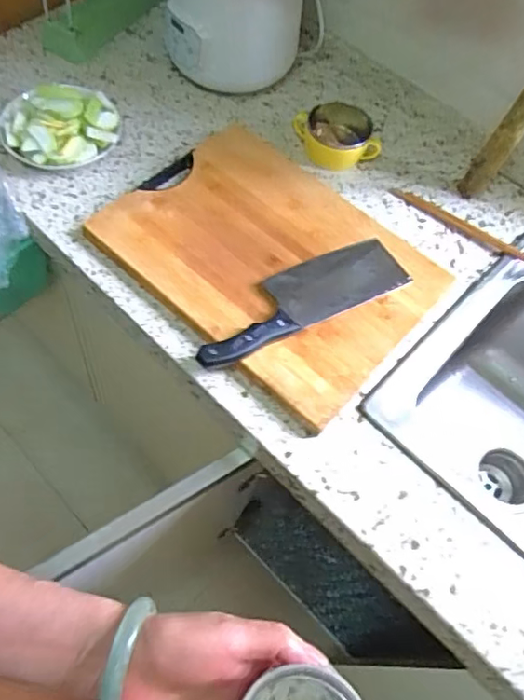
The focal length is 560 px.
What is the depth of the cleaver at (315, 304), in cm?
67.5
